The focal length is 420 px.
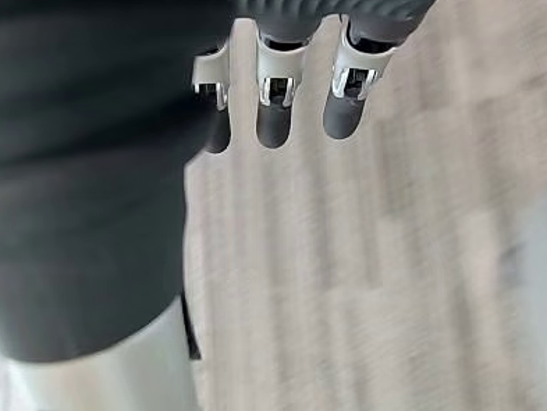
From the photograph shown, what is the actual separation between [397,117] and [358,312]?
0.991 ft

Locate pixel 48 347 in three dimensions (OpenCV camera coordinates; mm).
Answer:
(-33, 21, 60)

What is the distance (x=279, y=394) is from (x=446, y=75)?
56.8cm

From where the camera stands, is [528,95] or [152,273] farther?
[528,95]

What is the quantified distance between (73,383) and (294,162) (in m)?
0.671

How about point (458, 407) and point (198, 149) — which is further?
point (458, 407)

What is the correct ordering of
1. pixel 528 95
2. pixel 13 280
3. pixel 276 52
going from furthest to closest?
pixel 528 95 → pixel 276 52 → pixel 13 280

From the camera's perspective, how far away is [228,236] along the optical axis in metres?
0.784

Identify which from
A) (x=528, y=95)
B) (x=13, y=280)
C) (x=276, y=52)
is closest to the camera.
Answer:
(x=13, y=280)

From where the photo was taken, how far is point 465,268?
0.597 metres

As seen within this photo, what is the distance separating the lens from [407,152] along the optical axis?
2.081ft

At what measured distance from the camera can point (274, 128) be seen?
0.187 meters

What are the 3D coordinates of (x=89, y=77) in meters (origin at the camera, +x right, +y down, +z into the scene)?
(-0.022, -0.015, 0.047)

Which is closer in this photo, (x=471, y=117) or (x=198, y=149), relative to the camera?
(x=198, y=149)

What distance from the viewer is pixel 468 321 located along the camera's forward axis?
0.596 m

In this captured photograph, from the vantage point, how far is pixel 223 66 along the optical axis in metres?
0.140

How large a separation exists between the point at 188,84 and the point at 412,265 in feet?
2.016

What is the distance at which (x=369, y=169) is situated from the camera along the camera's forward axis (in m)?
0.661

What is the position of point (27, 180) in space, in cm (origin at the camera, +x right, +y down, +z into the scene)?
(-3.0, -0.3, 4.8)

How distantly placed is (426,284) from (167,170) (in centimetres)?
61.5

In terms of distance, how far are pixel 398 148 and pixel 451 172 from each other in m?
0.080

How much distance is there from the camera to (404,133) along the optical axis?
637 millimetres

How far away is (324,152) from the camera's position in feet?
2.288
